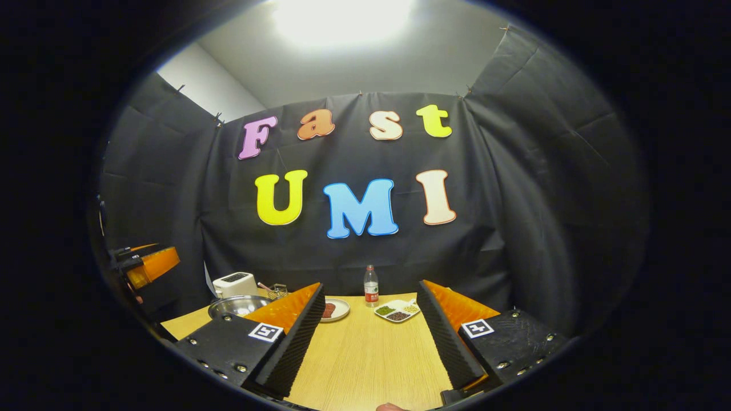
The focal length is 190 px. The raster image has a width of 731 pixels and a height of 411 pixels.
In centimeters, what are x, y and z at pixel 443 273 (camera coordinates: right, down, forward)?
(38.4, 36.0, 80.5)

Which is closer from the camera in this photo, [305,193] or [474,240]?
[474,240]

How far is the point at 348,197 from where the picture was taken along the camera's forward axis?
912 millimetres

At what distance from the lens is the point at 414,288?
0.813 meters

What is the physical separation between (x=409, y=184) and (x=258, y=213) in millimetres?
839

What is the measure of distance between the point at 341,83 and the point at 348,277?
2374mm

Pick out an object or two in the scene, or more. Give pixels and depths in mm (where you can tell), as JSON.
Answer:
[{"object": "bottle", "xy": [371, 293], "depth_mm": 704}, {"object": "toaster", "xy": [235, 283], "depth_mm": 556}, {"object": "desk", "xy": [366, 354]}, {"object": "pot", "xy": [239, 305], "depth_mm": 487}]

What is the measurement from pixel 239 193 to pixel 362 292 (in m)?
0.944

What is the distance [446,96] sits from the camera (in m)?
1.027

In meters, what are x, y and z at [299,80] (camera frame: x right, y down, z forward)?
(-0.820, -1.809, 1.585)

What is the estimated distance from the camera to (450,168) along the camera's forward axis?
2.897 feet

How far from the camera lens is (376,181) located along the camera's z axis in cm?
91.6

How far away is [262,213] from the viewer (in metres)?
0.904

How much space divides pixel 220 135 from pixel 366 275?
1413 mm

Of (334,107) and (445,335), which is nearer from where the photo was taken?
(445,335)

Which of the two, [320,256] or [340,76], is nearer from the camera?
[320,256]

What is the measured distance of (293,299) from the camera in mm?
111

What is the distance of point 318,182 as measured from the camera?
0.942 meters
